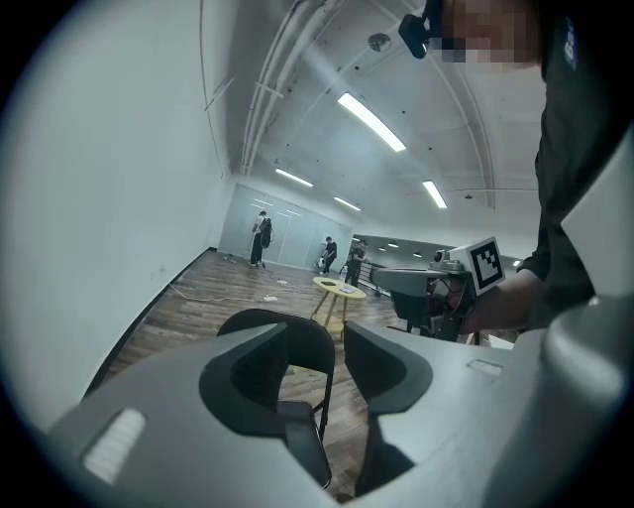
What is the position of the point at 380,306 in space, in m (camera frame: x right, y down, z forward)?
(1.688, 1.429, 3.550)

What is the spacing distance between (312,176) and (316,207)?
3.781ft

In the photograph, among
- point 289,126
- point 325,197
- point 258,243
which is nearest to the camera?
point 289,126

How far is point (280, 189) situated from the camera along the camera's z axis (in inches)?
189.98

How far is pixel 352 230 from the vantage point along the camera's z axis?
19.575 ft

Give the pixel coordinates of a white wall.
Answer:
[109,198]

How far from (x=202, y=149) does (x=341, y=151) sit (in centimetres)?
317.2

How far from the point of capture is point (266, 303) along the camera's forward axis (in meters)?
2.178

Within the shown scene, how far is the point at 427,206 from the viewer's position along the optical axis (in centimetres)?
383.3

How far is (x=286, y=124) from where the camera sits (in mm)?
2847

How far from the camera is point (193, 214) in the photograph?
1.943 meters

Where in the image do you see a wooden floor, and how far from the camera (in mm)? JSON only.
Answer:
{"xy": [198, 314], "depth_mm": 1311}

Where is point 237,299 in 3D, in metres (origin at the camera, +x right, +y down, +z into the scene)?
(-1.134, 0.707, 1.984)

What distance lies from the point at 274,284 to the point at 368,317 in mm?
2021

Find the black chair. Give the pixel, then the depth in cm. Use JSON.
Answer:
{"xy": [308, 363], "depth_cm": 47.3}

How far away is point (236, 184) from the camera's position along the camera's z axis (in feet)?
13.823

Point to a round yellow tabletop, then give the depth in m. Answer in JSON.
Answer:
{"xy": [337, 286], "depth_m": 1.493}

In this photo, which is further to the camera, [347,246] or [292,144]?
[347,246]

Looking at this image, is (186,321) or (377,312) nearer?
(186,321)

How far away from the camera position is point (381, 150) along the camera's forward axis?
9.317 feet

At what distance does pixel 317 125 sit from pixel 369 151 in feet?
4.330
